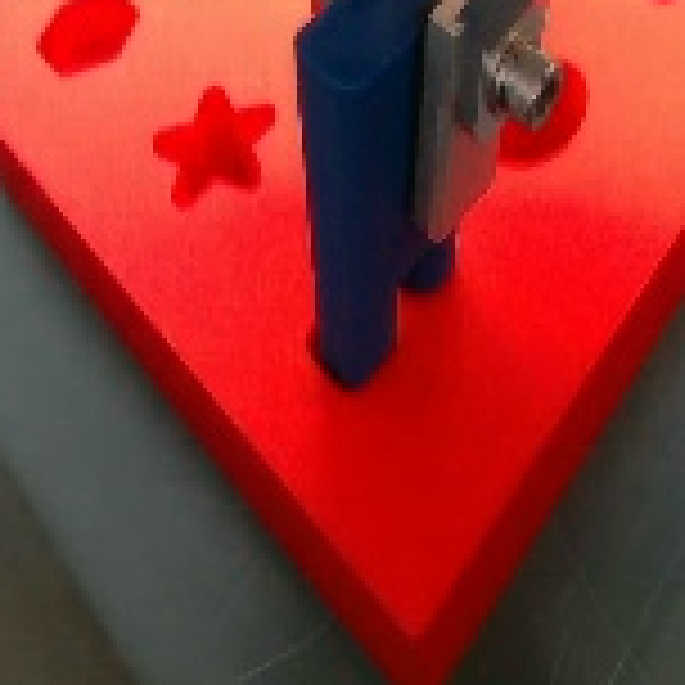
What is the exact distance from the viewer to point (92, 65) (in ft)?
0.77

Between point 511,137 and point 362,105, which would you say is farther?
point 511,137

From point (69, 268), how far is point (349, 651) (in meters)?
0.14

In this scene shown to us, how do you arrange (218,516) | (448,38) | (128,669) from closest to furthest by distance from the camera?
(448,38) < (128,669) < (218,516)

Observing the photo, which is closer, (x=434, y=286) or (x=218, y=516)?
(x=434, y=286)

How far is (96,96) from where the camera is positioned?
22.5cm

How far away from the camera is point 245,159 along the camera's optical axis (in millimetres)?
204

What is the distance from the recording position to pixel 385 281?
0.15 m

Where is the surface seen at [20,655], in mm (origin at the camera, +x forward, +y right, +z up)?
(173, -77, -56)

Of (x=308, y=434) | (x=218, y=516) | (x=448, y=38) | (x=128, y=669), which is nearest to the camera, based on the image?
(x=448, y=38)

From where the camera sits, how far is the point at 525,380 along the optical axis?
164 millimetres

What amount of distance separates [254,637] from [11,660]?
60 millimetres

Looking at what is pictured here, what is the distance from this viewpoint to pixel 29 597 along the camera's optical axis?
18.7cm

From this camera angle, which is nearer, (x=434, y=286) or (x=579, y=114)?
(x=434, y=286)

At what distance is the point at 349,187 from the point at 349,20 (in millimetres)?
22

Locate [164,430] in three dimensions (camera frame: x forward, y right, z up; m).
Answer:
(0.227, -0.056, -0.021)

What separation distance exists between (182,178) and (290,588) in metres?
0.09

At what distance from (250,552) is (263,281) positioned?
0.201 feet

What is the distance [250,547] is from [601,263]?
114mm

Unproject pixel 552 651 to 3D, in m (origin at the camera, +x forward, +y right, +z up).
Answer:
(0.185, 0.055, -0.060)

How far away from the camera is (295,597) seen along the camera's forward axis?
199 millimetres

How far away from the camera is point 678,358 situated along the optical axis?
0.22 meters

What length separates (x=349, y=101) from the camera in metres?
0.12
